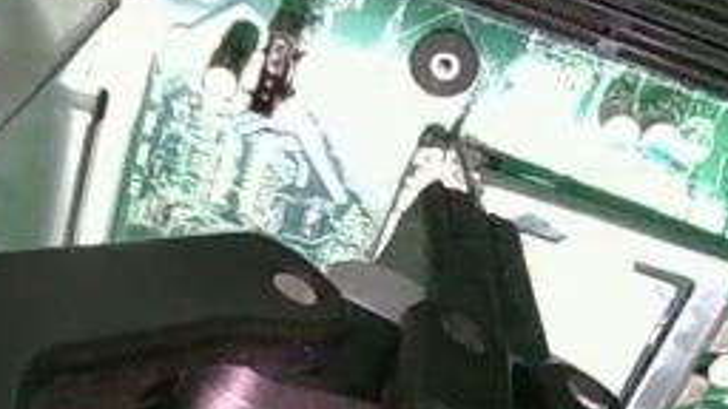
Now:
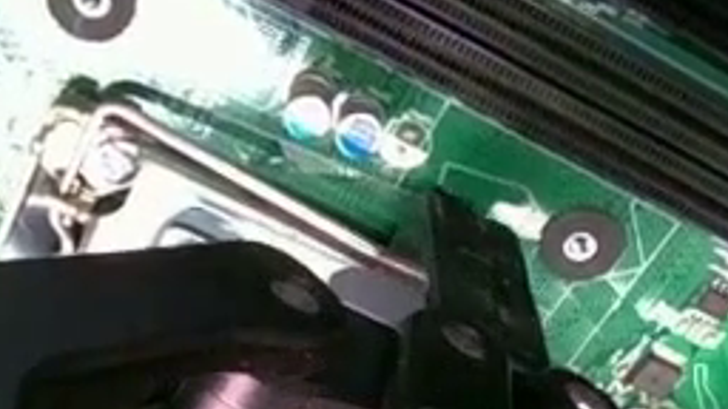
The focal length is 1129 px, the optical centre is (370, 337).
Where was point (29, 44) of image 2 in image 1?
[398, 105]
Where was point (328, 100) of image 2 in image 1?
[630, 118]
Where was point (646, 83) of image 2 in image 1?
out of view
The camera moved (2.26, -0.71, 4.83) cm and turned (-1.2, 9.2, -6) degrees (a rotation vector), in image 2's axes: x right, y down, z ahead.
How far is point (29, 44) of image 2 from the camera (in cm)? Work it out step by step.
In image 1: (398, 105)
Lens distortion: small
With the camera's turn undone = (398, 105) rotated by (1.2, -9.2, 6) degrees = (242, 73)
Disparity in x = 242 - 29 = 213 px
Pixels from centre = 242 - 370 = -128 px
Depth = (focal length × move right - pixels from centre × move ahead) / disparity = (1129 × 2.26 - (-128) × 4.83) / 213 = (2551.54 - (-618.24)) / 213 = 3169.78 / 213 = 14.9 cm
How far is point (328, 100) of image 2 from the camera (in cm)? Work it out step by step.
In image 1: (630, 118)
Lens distortion: small
With the camera's turn undone = (630, 118) rotated by (1.2, -9.2, 6) degrees = (467, 118)
Disparity in x = 467 - 328 = 139 px
Pixels from centre = 467 - 370 = 97 px
Depth = (focal length × move right - pixels from centre × move ahead) / disparity = (1129 × 2.26 - 97 × 4.83) / 139 = (2551.54 - 468.51) / 139 = 2083.03 / 139 = 15.0 cm
